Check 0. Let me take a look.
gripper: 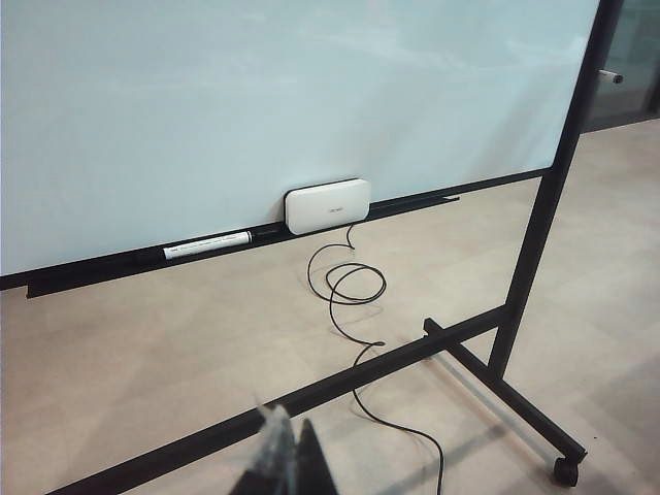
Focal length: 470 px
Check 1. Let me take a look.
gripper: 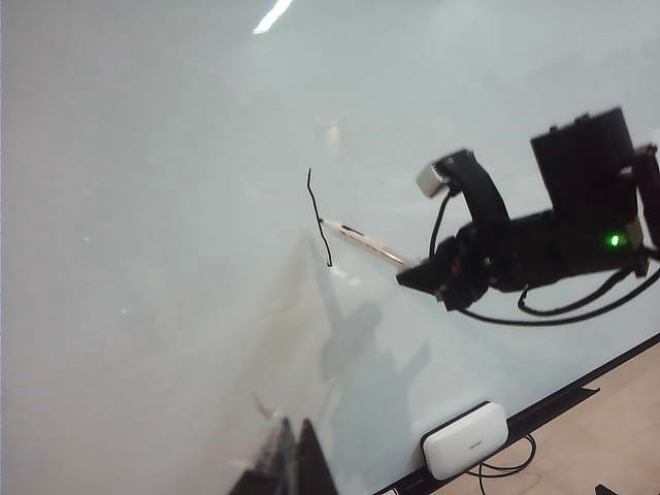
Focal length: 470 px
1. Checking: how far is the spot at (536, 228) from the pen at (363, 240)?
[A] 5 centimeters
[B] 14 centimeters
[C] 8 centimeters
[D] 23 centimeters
[D]
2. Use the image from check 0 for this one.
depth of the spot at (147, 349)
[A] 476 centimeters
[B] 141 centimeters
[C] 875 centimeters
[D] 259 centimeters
[B]
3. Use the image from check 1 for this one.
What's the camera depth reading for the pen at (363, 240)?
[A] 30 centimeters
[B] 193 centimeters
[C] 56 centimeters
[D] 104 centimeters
[C]
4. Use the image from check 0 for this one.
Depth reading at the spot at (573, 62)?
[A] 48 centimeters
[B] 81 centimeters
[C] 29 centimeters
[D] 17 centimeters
[B]
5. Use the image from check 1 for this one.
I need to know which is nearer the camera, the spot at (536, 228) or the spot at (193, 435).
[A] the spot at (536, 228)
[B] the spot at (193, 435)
[A]
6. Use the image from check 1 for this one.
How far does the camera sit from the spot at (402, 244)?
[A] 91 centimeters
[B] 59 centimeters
[B]
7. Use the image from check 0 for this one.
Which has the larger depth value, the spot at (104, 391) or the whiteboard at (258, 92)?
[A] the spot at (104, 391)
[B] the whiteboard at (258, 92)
[A]
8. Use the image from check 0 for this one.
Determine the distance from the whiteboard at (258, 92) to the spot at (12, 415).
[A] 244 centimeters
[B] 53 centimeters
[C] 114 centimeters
[C]
